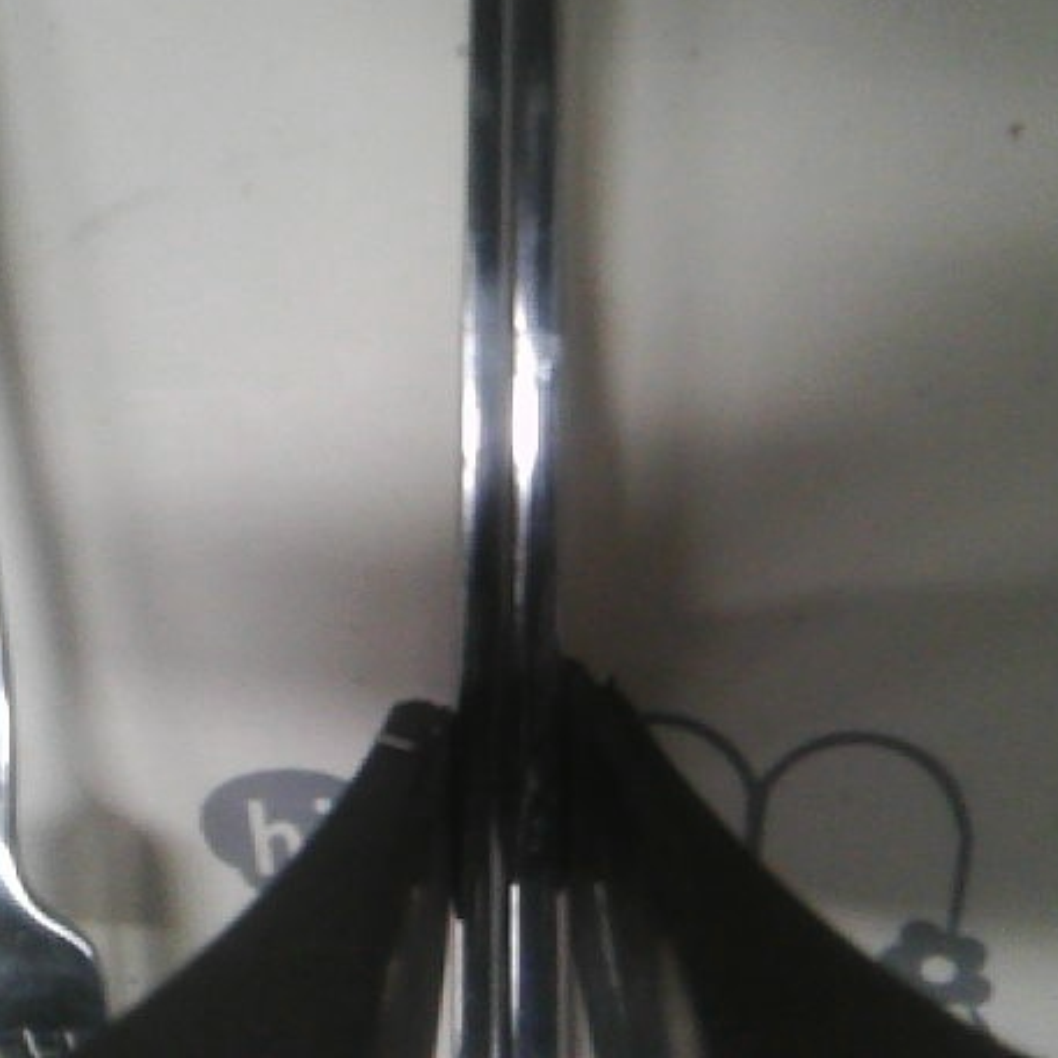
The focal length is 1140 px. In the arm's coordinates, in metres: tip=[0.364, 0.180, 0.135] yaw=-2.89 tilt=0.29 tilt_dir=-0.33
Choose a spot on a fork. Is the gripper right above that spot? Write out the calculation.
Fork: at (15, 982)
Going straight down, the gripper lands at: (534, 765)
Error right in the image ≈ -0.060 m
Error up in the image ≈ -0.029 m
Image right, in the arm's axes = (cos(yaw), sin(yaw)) = (cos(-2.89), sin(-2.89)) = (-0.969, -0.249)
Image up, in the arm's axes = (-sin(yaw), cos(yaw)) = (0.249, -0.969)
Move = error right · image right + error up · image up = -0.060 · (-0.969, -0.249) + (-0.029) · (0.249, -0.969) = (0.051, 0.043) m
Goal = tip + move = (0.364, 0.180) + (0.051, 0.043) = (0.415, 0.223) m
Distance to move = √(0.051² + 0.043²) = 0.067 m
Lined up (within 0.02 m)? 0.067 ≥ 0.02, so no
